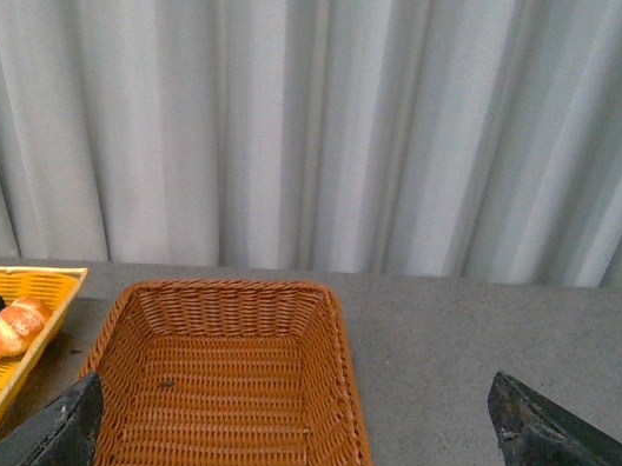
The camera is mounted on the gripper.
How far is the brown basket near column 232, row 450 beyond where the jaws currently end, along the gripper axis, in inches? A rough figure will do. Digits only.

8

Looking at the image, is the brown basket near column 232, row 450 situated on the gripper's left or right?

left

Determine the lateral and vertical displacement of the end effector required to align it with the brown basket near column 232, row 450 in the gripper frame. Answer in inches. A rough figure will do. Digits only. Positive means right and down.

-1, 10

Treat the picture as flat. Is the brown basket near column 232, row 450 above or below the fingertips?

below

